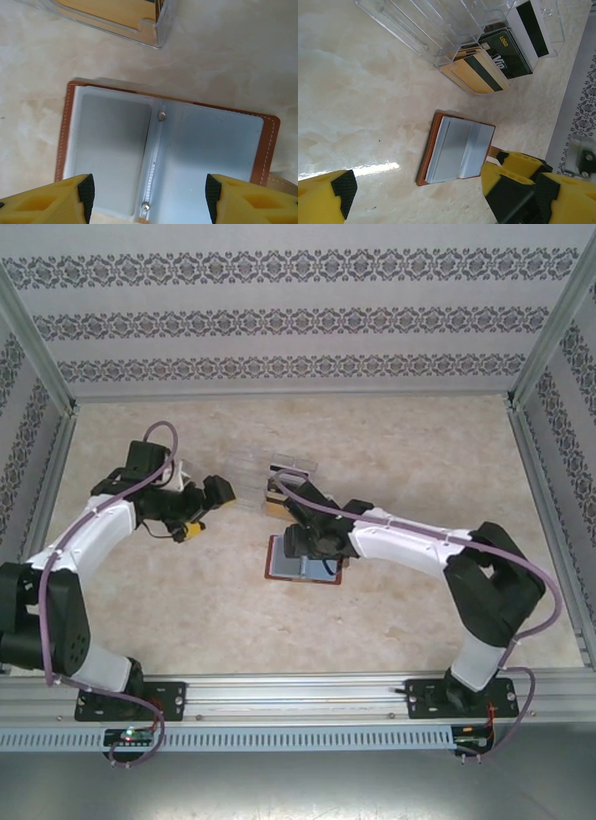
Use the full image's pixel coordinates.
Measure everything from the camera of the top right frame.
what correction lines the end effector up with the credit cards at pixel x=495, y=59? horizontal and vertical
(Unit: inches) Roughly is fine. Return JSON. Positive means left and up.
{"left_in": -2, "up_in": 1}
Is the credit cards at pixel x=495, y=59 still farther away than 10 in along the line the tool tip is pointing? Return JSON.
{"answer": false}
